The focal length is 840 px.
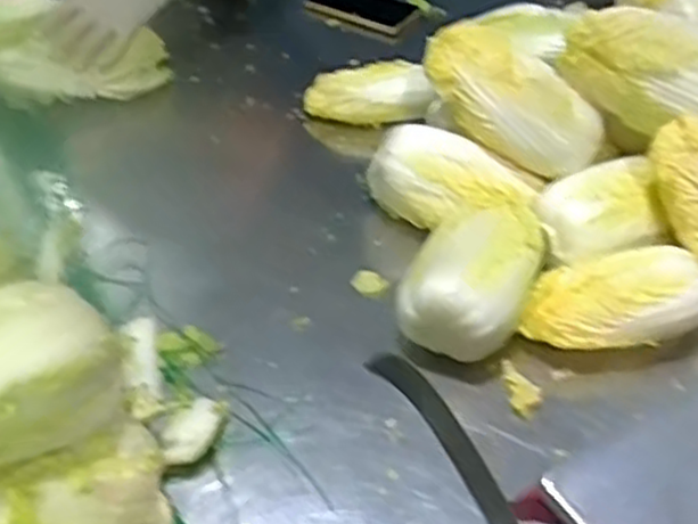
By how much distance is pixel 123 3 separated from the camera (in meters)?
1.018

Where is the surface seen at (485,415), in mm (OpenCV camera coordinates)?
(117, 131, 720)

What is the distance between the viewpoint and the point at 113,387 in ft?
1.918

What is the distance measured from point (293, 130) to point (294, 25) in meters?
0.234

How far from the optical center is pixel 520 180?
0.860 m

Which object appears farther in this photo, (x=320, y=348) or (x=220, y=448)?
(x=320, y=348)

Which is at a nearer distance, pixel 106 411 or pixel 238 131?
pixel 106 411

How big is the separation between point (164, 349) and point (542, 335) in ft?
1.127

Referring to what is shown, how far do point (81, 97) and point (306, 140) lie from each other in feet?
0.937

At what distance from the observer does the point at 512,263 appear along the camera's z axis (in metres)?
0.770

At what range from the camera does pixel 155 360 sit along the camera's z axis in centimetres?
75.3

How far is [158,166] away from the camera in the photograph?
3.273 feet

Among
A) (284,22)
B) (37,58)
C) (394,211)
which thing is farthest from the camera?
(284,22)

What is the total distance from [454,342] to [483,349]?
0.025 m

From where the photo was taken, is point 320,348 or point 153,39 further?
point 153,39

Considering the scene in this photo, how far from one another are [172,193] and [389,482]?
48.3 cm

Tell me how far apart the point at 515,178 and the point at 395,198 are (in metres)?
0.123

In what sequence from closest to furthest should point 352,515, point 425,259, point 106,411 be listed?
point 106,411, point 352,515, point 425,259

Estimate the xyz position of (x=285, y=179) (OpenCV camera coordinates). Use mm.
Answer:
(-76, -99, 998)

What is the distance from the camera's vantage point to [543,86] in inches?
32.82

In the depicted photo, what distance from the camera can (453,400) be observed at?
0.724 metres

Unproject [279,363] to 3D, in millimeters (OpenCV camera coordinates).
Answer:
(-63, 92, 757)

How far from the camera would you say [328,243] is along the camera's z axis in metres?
0.871
